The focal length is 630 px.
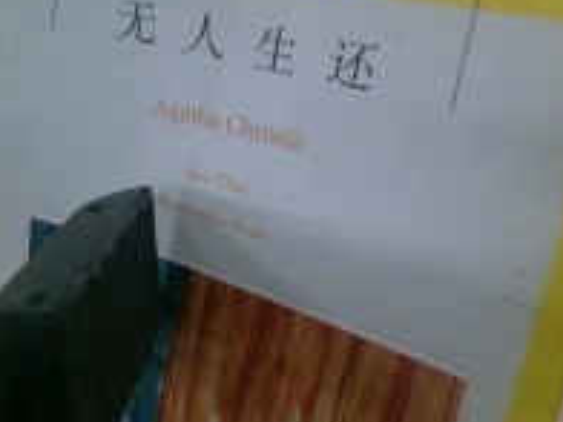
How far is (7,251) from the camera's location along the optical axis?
0.10 metres

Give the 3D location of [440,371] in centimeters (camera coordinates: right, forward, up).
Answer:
(2.1, 8.1, -2.1)

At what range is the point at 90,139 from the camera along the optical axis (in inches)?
3.75

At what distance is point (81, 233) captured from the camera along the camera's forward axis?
3.07 inches

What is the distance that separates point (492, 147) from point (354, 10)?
0.079 ft

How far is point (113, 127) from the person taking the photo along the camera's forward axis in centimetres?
9.3

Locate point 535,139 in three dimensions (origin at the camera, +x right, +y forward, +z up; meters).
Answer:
(0.030, 0.072, 0.008)

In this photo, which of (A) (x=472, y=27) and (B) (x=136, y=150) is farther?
(B) (x=136, y=150)

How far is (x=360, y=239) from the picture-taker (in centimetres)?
8.2

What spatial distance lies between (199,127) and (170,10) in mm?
17

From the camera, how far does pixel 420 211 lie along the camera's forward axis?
0.08 m

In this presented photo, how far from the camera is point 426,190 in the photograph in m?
0.08

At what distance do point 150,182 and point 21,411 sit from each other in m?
0.04

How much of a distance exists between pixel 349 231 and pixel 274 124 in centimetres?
1.7

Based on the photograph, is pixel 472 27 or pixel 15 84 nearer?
pixel 472 27

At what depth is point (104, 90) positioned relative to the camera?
9.3 centimetres

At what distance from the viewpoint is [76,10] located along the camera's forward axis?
92 mm

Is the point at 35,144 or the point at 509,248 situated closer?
the point at 509,248

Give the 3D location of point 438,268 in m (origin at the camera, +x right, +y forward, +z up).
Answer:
(0.020, 0.079, -0.007)

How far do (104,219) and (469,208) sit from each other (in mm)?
46
